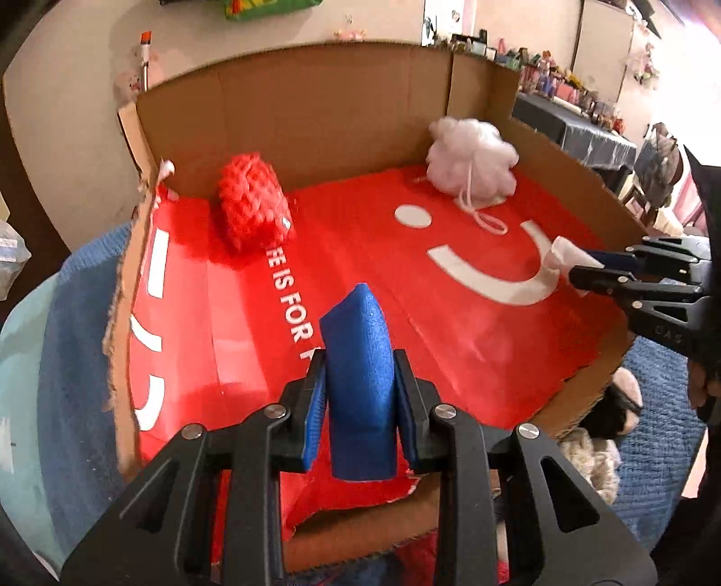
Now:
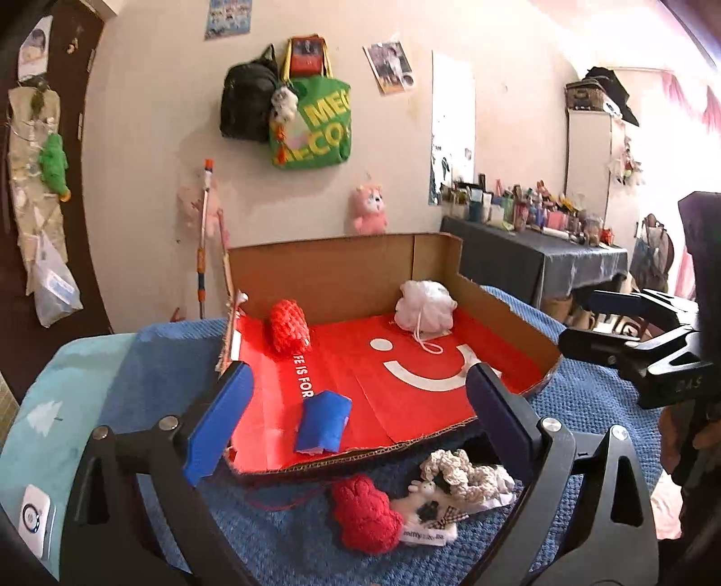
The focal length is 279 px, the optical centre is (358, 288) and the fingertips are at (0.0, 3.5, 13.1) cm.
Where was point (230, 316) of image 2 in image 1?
[141, 207]
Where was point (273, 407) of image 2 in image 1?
[239, 369]
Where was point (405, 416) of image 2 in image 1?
[486, 363]
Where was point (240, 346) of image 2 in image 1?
[168, 255]
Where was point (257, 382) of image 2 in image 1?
[205, 320]
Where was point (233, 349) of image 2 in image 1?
[154, 264]
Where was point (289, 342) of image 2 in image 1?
[254, 229]
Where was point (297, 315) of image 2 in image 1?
[263, 177]
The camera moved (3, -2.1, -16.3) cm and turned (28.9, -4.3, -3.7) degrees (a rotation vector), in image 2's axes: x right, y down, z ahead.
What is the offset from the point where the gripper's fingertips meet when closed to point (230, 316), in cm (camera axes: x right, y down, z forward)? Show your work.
Match in image 1: (141, 207)
Lens distortion: too large to triangulate
Depth ≈ 31.7 cm
Right of the camera ≈ -15.8 cm
Down from the camera ≈ 3.4 cm
From the fingertips = (right, down, depth) − fingertips = (-15.8, 3.4, 31.7) − (0.0, 3.5, 13.1) = (-15.8, -0.1, 18.6) cm
If I closed now, would that point be between the fingertips? no
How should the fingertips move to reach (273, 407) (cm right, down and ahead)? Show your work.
Match in image 1: (239, 369)
Lens distortion: significant, but it mostly cancels in the depth
Corrected for the turn = (239, 369) rotated by (-28.9, 4.3, 3.7) degrees = (216, 549)
Disparity in y = 549 − 407 = 142 px
Pixels from centre = 549 − 288 = 261 px
Depth = (focal length × move down − pixels from centre × move ahead) ÷ disparity = (279 × (-2.1) − 261 × (-16.3)) ÷ 142 = (-585.9 − (-4254.3)) ÷ 142 = 3668.4 ÷ 142 = 25.8 cm
Right of the camera ≈ -8.7 cm
Down from the camera ≈ 12.3 cm
From the fingertips = (right, down, depth) − fingertips = (-8.7, 12.3, 25.8) − (0.0, 3.5, 13.1) = (-8.7, 8.8, 12.7) cm
If I closed now, would that point be between the fingertips? no
